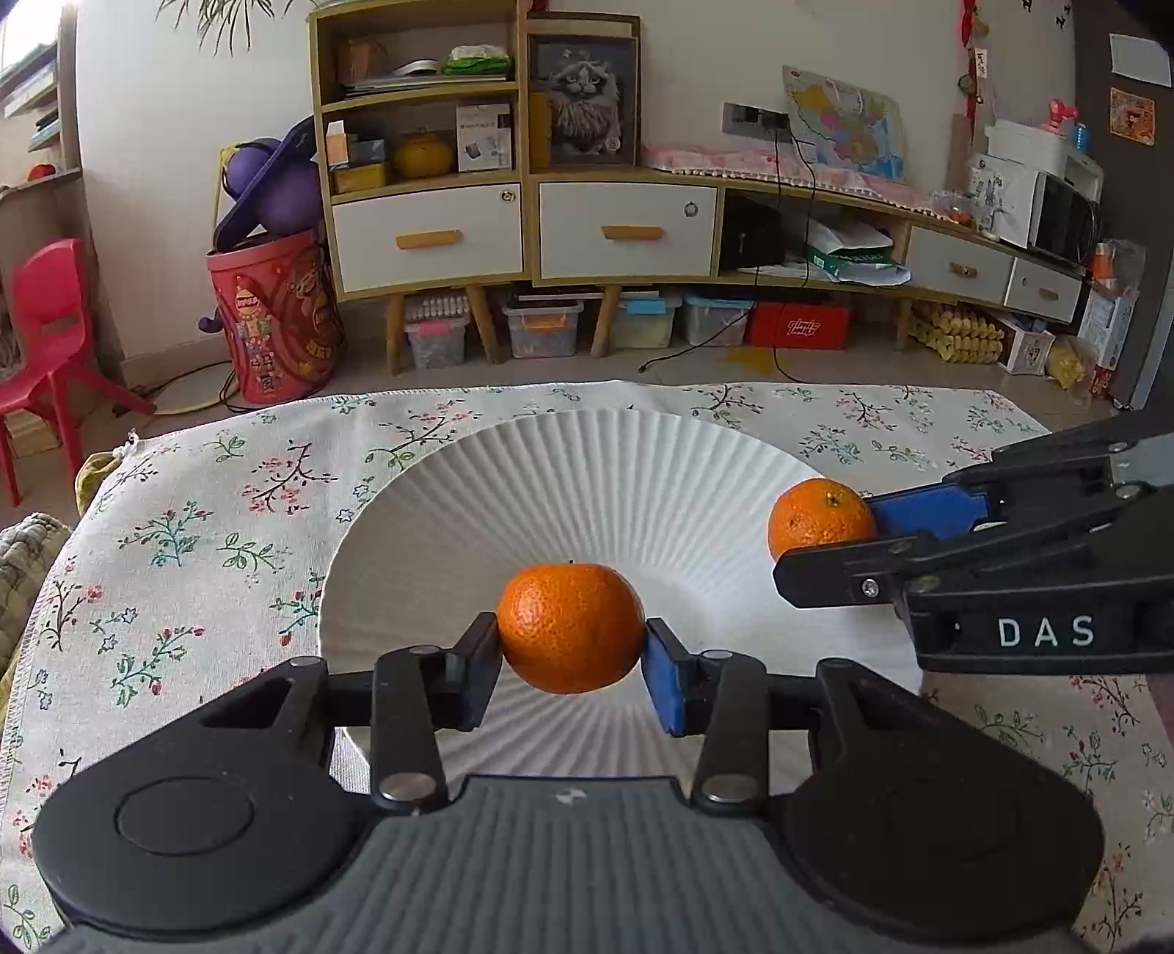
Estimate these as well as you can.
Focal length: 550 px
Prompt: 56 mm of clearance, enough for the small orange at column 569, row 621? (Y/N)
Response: Y

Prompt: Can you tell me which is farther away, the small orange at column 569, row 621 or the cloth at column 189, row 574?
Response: the cloth

